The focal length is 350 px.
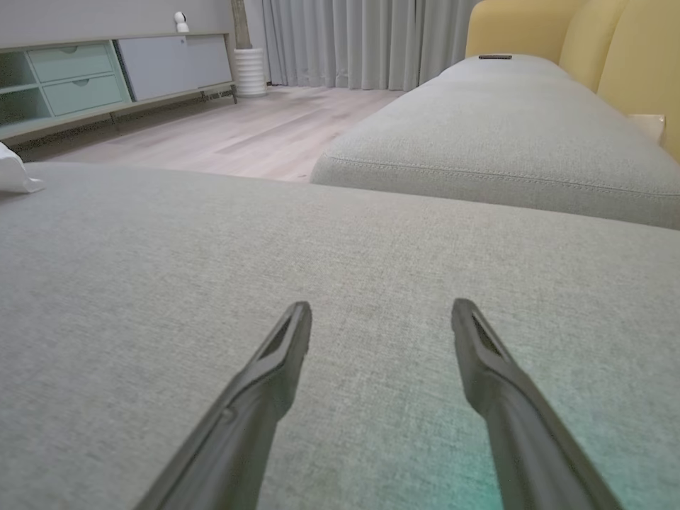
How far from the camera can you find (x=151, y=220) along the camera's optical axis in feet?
0.82

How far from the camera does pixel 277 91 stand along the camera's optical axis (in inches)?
143.27

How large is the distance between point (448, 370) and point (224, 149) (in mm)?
1941

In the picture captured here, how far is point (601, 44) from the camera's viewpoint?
1.17 metres

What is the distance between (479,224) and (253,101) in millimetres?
3276

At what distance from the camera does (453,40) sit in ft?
10.35

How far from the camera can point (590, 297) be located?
0.499 feet

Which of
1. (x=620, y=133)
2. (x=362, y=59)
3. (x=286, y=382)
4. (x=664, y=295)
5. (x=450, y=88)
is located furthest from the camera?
(x=362, y=59)

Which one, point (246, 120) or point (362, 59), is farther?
point (362, 59)

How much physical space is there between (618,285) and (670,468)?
0.10 m

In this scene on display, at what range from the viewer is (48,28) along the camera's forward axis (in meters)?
2.09

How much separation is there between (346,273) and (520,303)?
0.08m

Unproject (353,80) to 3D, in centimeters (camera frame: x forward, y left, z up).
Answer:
(365.3, -14.1, 175.6)

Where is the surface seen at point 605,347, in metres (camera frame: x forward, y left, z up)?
(0.125, -0.106, -0.036)

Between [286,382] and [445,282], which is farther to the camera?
[445,282]

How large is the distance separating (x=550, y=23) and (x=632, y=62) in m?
1.65

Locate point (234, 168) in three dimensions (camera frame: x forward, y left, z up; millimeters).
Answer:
(1603, 455, 371)

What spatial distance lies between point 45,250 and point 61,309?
7.7cm

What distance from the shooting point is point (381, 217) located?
0.801 ft

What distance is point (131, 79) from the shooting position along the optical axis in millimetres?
2179

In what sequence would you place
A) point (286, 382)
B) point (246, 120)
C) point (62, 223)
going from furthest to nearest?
point (246, 120) → point (62, 223) → point (286, 382)

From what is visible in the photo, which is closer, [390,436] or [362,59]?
[390,436]

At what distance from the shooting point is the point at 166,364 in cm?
13.5
